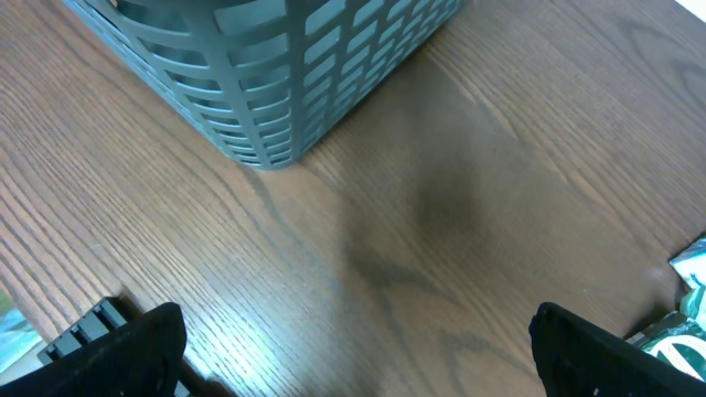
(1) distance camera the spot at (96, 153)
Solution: 33.4 centimeters.
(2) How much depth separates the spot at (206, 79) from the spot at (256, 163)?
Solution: 14.3 centimeters.
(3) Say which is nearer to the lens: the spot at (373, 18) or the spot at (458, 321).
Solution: The spot at (373, 18).
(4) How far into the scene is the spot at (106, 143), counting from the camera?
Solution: 33.7 centimeters.
